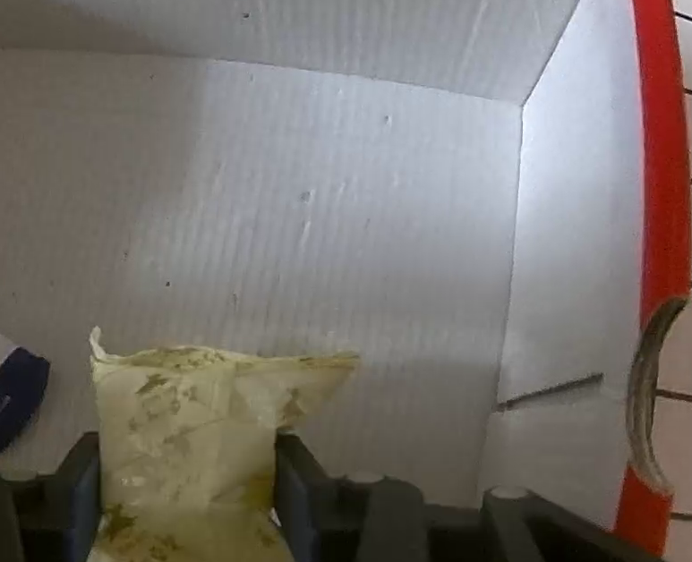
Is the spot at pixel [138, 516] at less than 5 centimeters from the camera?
no
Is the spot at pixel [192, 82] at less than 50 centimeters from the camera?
yes
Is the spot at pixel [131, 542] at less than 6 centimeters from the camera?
no
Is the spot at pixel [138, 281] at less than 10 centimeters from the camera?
no
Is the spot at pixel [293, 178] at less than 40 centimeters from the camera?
yes
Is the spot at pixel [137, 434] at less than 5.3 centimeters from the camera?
no
